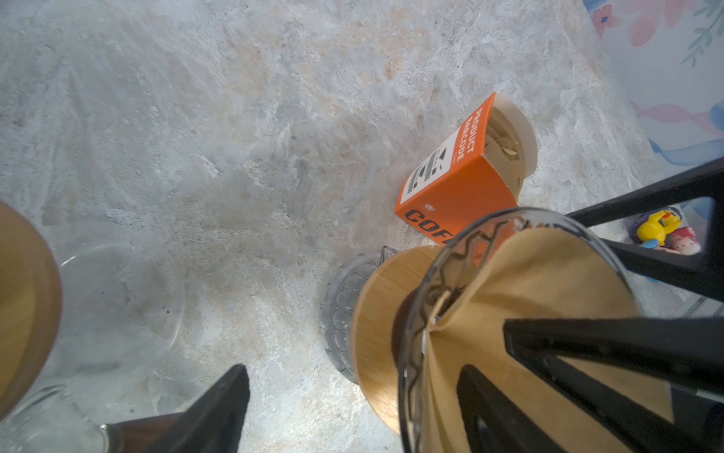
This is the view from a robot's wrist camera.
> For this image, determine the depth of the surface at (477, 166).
16.5 centimeters
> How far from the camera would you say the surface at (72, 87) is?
21.2 centimeters
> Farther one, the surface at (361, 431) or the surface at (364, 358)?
the surface at (361, 431)
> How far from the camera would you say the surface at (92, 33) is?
22.1 centimeters
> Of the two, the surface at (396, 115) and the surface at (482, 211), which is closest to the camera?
the surface at (482, 211)
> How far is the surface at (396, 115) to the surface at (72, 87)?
29.2 centimeters
